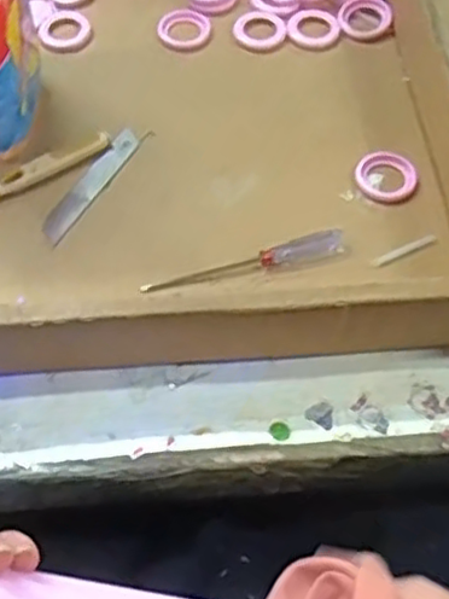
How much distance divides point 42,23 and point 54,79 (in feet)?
0.184

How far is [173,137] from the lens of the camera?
52.4 cm

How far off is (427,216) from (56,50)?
0.917 ft

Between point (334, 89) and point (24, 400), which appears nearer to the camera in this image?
point (24, 400)

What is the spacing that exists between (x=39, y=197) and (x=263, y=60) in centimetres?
19.0

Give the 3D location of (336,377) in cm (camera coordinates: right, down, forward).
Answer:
(6.1, 4.3, 44.0)

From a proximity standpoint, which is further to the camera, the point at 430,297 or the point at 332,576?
the point at 430,297

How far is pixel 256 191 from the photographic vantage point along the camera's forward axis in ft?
1.637

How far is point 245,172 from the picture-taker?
50.7 cm

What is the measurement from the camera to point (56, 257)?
46.8 cm

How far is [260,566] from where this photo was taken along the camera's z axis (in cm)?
51.7

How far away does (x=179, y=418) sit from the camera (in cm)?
41.9

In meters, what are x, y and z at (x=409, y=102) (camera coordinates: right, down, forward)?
(0.123, -0.132, 0.542)

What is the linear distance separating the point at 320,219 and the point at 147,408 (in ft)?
0.526

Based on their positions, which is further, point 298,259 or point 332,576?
point 298,259

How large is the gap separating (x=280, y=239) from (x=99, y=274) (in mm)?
110

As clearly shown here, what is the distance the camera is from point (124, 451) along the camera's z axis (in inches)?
16.09

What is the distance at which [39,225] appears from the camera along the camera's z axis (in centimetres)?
47.6

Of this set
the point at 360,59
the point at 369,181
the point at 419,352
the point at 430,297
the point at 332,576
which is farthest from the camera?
the point at 360,59

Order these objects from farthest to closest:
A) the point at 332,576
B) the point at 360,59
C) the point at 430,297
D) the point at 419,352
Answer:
the point at 360,59, the point at 419,352, the point at 430,297, the point at 332,576

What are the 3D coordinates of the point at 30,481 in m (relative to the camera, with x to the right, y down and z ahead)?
(-0.100, 0.094, 0.402)

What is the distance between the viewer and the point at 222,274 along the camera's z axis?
1.517ft
